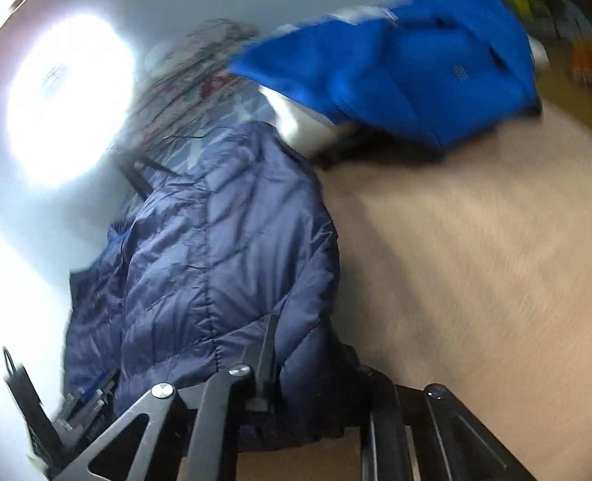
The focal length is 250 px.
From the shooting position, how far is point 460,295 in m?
0.12

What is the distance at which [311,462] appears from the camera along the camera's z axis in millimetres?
105

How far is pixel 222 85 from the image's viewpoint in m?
0.81

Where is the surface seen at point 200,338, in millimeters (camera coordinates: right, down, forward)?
(-68, 69, 160)

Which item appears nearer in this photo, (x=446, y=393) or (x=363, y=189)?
(x=446, y=393)

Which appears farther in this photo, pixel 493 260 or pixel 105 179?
pixel 105 179

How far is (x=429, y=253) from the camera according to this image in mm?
147

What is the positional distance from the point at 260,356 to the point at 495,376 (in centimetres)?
12.2

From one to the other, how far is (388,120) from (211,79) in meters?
0.90

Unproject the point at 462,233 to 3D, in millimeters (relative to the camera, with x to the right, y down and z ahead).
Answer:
(110, -6, 140)

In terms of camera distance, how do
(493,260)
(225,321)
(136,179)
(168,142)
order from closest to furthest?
(493,260) < (225,321) < (136,179) < (168,142)

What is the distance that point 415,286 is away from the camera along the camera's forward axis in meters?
0.14

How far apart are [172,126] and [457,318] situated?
1.05 metres

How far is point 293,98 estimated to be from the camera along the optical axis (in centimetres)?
18.2

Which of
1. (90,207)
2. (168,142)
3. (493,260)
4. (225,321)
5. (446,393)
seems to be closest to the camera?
(446,393)

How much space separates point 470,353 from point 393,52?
8.49 inches

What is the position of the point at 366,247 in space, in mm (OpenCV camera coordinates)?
(50, 5, 174)

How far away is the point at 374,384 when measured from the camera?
0.07 meters

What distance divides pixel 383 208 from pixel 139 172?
0.43 meters

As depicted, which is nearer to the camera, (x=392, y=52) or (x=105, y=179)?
(x=392, y=52)

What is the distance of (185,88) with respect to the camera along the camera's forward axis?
759 mm

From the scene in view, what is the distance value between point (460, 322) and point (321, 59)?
0.23m

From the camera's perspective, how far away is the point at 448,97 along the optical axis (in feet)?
0.46
